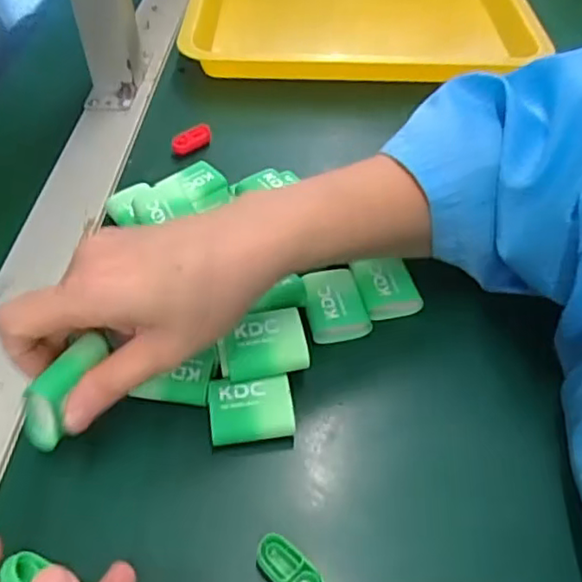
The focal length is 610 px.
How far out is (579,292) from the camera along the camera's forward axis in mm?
278

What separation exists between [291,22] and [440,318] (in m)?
0.478

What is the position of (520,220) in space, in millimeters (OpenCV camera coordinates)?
(118, -37, 312)

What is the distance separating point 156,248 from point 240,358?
0.080 metres

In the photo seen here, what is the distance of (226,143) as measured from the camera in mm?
477

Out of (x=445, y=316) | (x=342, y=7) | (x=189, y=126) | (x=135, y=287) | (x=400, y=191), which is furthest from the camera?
(x=342, y=7)

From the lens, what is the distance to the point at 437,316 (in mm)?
371

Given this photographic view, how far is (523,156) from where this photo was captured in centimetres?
30.9

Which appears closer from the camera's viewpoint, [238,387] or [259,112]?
[238,387]

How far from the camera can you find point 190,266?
0.261 metres

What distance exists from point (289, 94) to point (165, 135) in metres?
0.132

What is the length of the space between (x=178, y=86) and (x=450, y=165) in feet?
1.030

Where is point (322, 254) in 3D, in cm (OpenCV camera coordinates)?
(1.5, -1.8, 29.3)

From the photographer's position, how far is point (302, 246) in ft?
0.937

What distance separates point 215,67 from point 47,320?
34.6cm

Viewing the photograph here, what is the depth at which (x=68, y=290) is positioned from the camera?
0.825 feet

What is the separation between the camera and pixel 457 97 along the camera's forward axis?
0.337m

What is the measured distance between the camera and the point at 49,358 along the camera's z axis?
28.0cm

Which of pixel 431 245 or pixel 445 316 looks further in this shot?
pixel 445 316

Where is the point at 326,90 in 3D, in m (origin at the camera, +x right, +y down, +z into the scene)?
(0.033, -0.186, 0.548)

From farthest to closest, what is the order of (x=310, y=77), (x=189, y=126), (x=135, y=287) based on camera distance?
(x=310, y=77) > (x=189, y=126) > (x=135, y=287)

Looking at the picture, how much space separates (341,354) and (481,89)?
0.171 m

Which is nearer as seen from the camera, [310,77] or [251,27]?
[310,77]
